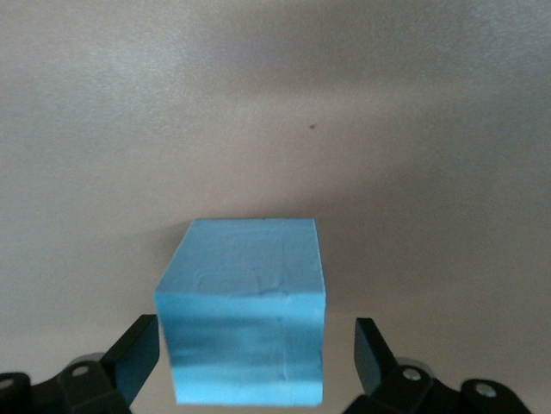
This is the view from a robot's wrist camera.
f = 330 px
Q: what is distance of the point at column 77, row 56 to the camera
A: About 14.0 centimetres
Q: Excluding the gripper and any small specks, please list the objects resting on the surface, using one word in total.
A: Block
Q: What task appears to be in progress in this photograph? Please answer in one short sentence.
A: The gripper appears to be positioned to grasp a blue block.
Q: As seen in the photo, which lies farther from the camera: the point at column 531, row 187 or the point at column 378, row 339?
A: The point at column 531, row 187
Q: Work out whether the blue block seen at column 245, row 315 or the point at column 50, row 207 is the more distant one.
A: The point at column 50, row 207
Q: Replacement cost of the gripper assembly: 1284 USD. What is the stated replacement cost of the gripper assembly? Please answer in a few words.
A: 1284 USD
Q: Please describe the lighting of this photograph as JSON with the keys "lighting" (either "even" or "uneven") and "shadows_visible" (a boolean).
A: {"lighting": "uneven", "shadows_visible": true}
